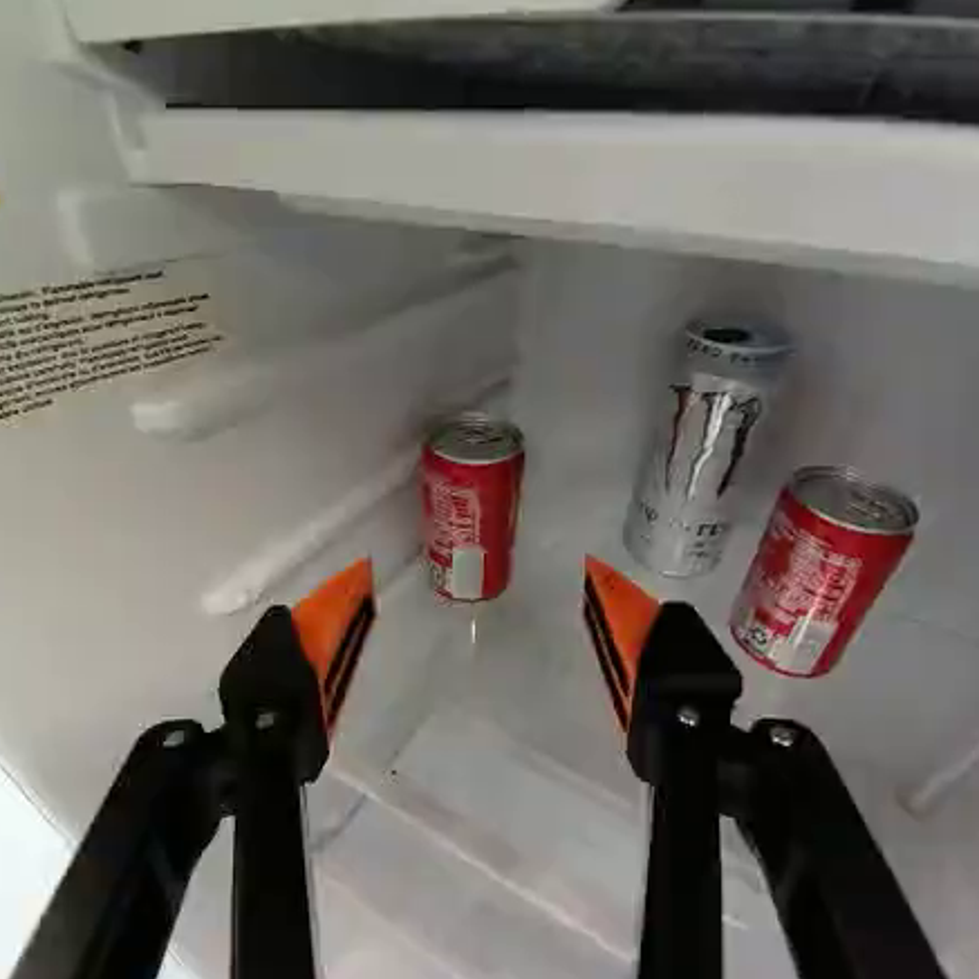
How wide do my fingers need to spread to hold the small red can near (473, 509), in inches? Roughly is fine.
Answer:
Roughly 2 inches.
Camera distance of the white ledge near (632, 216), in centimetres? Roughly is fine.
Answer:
Somewhere near 9 centimetres.
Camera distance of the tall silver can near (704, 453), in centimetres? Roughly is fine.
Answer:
The depth is 29 centimetres.
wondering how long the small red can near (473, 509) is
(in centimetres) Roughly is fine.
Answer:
Best guess, 11 centimetres.
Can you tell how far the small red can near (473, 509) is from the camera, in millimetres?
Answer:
Somewhere near 285 millimetres.
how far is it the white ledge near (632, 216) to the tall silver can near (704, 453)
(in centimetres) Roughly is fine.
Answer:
23 centimetres
